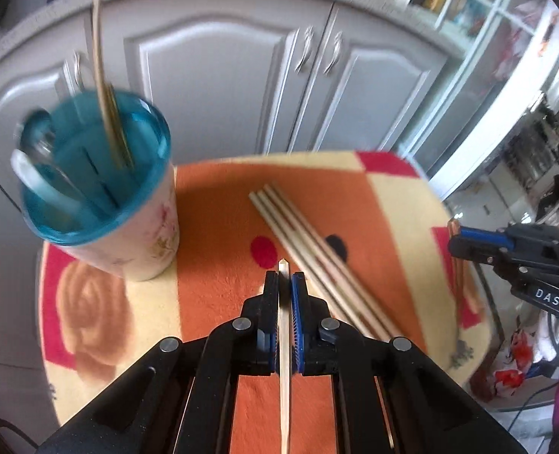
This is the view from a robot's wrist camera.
For the log: distance between the point at (290, 59) and the point at (109, 259) in cm? A rough figure will do.

Looks like 47 cm.

How far does the point at (289, 57) lie from the point of view of this shot in cm? A rough figure will do.

Depth: 39 cm.

From where this photo was taken, how far away is the point at (290, 59) in cm? A rough figure will do.

Its depth is about 39 cm.

The point at (465, 125) is further than the point at (423, 374) by how much in cm? A rough figure will do.

My estimate is 61 cm.

